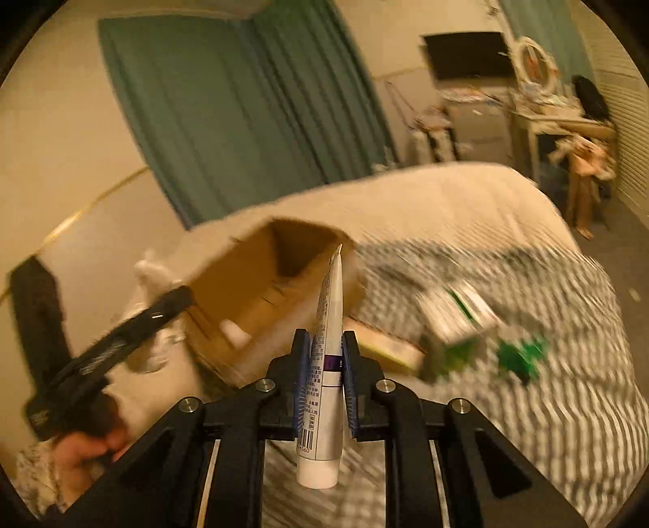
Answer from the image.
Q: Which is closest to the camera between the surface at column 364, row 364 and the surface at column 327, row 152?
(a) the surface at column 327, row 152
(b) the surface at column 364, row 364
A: b
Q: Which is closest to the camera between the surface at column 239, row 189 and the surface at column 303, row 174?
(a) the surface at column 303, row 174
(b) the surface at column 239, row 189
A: b
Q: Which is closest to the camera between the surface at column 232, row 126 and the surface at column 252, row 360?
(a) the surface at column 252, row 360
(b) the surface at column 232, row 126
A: a
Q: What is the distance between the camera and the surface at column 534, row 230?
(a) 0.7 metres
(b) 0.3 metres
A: b
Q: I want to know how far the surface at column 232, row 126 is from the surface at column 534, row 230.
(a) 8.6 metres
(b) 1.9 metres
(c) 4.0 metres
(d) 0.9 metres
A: b
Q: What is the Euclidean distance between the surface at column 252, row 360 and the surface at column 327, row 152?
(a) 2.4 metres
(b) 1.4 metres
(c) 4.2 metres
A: a
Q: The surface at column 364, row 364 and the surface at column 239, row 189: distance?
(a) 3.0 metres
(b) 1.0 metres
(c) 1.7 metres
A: c
